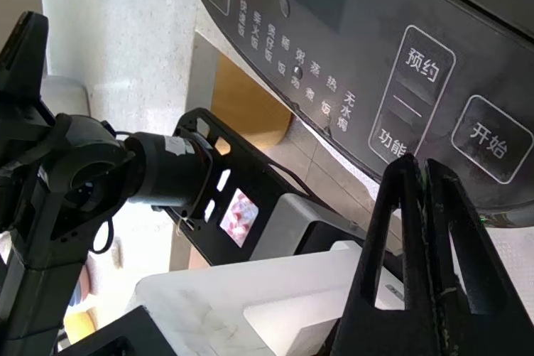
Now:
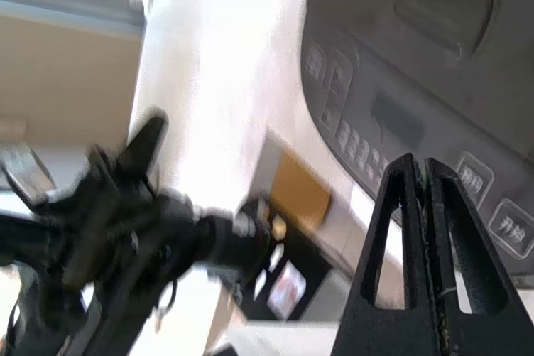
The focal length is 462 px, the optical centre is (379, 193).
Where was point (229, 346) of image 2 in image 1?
[140, 308]
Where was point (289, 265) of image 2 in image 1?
[238, 192]
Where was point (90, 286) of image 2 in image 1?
[3, 235]
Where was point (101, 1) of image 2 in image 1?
out of view
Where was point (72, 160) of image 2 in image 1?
hidden
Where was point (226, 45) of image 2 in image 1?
out of view
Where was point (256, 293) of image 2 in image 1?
[206, 223]
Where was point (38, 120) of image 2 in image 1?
out of view
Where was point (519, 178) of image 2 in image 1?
[496, 59]
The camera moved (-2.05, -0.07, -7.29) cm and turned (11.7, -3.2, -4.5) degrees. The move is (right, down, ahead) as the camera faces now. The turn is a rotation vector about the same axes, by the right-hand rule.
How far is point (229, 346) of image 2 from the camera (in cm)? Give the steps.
Match in image 1: (140, 308)
Lens distortion: small
Corrected for the turn = (140, 308) rotated by (-11.7, 3.2, 4.5) degrees = (144, 390)
Disparity in x = 144 - 229 = -85 px
Pixels from centre = 144 - 379 = -235 px
Depth = (focal length * move right - pixels from centre * move ahead) / disparity = (462 * (-2.05) - (-235) * (-7.29)) / (-85) = (-947.1 - 1713.15) / (-85) = -2660.25 / (-85) = 31.3 cm
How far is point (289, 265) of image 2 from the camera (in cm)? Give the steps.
Match in image 1: (238, 192)
Lens distortion: small
Corrected for the turn = (238, 192) rotated by (-11.7, 3.2, 4.5) degrees = (260, 277)
Disparity in x = 260 - 289 = -29 px
Pixels from centre = 260 - 379 = -119 px
Depth = (focal length * move right - pixels from centre * move ahead) / disparity = (462 * (-2.05) - (-119) * (-7.29)) / (-29) = (-947.1 - 867.51) / (-29) = -1814.61 / (-29) = 62.6 cm
